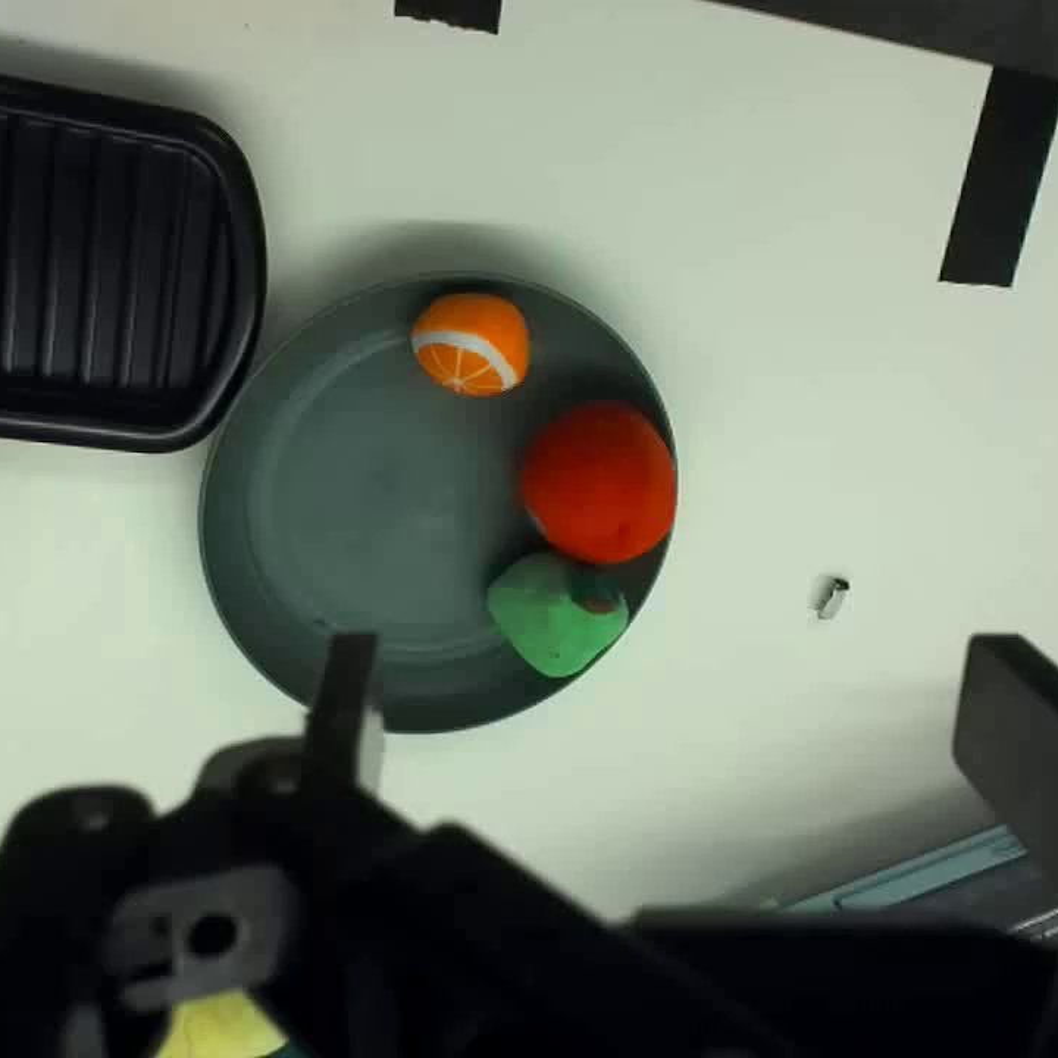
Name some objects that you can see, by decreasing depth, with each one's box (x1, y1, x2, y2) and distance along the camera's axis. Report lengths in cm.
- small metal piece: [810, 575, 851, 620], 66.1 cm
- dark green plate: [200, 275, 673, 732], 55.5 cm
- red toy fruit: [520, 401, 676, 564], 51.5 cm
- yellow toy fruit: [411, 294, 530, 397], 49.2 cm

